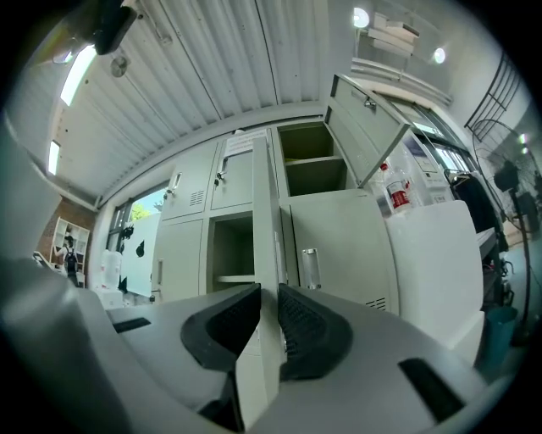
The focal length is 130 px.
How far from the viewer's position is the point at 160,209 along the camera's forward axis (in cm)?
163.1

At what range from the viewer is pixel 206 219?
1.467 ft

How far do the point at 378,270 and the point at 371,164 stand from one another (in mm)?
304

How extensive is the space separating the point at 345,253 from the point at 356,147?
0.36 metres

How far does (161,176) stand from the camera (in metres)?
1.66

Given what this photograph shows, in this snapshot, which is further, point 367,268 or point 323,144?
point 323,144

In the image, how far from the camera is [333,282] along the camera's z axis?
298 mm

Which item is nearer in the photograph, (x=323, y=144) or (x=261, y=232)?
(x=261, y=232)

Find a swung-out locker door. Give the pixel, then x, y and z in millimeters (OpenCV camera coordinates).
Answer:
(264, 213), at (-5, -7, 121)

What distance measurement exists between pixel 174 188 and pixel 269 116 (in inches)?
51.86

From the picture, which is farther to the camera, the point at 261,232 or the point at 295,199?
the point at 295,199

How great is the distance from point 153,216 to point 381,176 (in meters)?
2.57

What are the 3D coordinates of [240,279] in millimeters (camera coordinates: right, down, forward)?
(-104, 203, 410)

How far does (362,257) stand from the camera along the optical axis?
0.30 m

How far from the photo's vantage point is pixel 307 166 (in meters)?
0.54

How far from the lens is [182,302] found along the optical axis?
0.06 metres

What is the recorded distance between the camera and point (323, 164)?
0.53 metres

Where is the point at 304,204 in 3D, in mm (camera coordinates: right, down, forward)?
(107, -48, 391)
